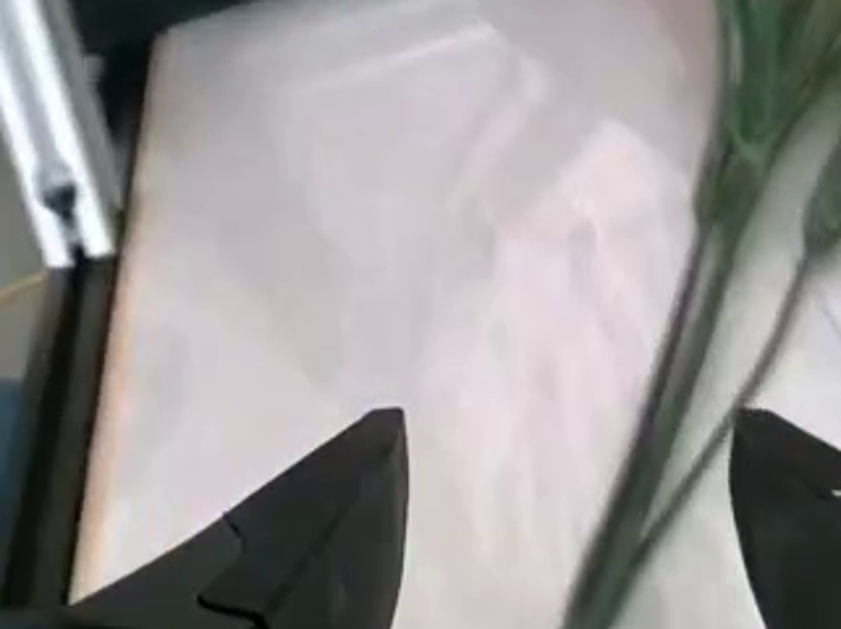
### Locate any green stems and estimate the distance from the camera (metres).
(653, 446), 0.157 m

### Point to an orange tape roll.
There isn't an orange tape roll in this view.

